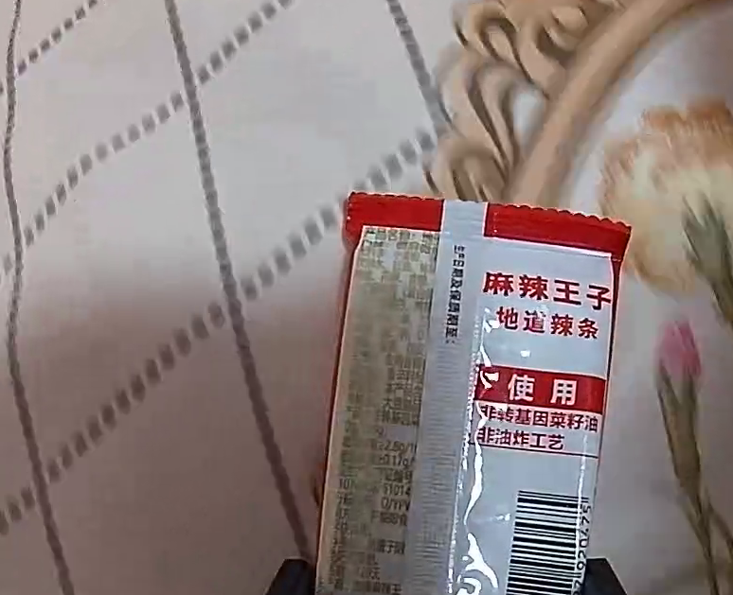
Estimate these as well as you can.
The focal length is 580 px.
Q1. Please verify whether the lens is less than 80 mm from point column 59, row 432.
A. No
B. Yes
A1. A

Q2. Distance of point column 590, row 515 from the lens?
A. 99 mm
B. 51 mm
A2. A

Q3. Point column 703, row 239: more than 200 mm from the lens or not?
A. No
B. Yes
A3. A

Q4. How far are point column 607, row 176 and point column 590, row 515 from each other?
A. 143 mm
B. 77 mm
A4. B

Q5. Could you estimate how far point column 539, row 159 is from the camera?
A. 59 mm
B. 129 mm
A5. B

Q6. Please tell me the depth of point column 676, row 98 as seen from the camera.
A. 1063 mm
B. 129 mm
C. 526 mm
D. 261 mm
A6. B

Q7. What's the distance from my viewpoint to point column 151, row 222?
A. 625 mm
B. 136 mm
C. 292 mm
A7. B

